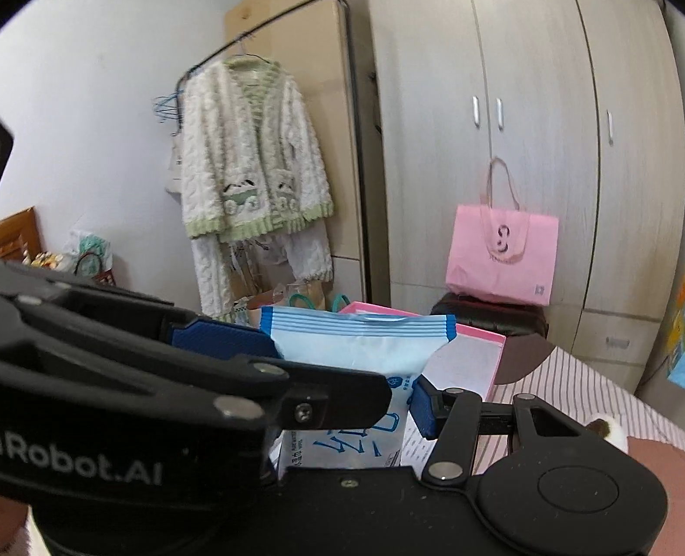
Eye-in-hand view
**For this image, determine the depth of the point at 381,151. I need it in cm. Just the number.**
120.0

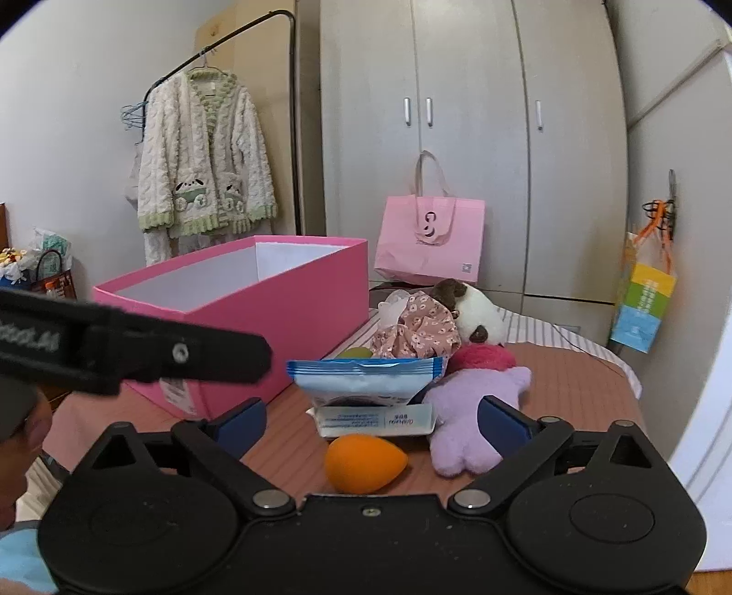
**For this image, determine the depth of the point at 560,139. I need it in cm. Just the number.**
82.0

